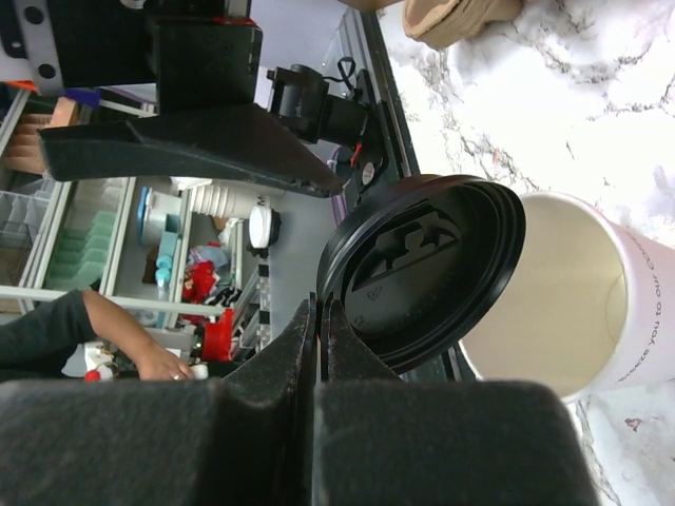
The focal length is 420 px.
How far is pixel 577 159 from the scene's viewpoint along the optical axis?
0.923 feet

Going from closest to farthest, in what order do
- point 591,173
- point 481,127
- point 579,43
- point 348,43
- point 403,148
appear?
point 591,173
point 579,43
point 481,127
point 403,148
point 348,43

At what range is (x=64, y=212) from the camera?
7.035ft

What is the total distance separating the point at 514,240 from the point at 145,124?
0.163m

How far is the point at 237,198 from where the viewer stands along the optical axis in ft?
3.212

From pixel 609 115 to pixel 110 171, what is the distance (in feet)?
0.956

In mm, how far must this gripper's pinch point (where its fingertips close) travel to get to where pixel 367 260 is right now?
24

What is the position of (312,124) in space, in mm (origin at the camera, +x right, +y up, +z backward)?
(-36, 169, -537)

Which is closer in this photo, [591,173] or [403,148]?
[591,173]

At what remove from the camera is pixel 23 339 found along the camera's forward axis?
36.94 inches

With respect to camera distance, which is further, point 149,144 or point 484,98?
point 484,98

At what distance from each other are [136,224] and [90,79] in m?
2.370

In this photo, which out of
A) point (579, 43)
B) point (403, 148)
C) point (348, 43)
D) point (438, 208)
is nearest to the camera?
point (438, 208)

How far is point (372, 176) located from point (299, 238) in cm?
29.2

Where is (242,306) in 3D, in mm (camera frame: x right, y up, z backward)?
(-253, -132, -1066)

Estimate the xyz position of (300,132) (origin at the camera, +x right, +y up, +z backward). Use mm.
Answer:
(-52, 159, -534)

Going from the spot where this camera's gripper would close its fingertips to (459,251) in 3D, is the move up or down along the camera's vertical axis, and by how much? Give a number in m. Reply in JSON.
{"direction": "up", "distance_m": 0.021}

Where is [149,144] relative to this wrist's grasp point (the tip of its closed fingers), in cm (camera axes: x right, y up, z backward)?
(-7.3, 6.5, -2.2)

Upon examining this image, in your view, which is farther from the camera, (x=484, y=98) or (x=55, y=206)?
(x=55, y=206)

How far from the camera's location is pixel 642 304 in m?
0.139

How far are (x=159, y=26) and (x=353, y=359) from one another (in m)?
0.157

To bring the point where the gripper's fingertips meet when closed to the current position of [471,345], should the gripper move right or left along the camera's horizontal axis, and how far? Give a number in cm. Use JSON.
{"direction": "right", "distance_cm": 6.9}

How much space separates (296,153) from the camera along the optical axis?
191 millimetres

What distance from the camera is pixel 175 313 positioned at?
2101mm

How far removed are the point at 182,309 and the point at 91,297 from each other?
41.56 inches

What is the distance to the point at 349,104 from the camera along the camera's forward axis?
22.05 inches

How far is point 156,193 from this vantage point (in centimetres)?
235.1
